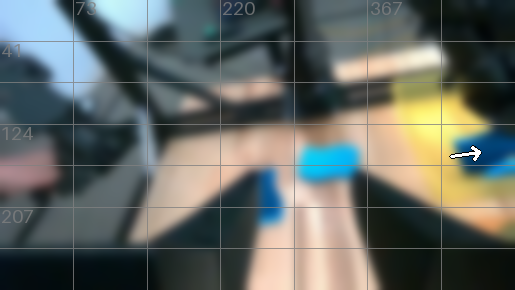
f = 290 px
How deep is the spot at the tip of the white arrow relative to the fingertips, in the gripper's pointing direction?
29.6 cm
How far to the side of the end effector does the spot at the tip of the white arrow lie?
right: 28.6 cm
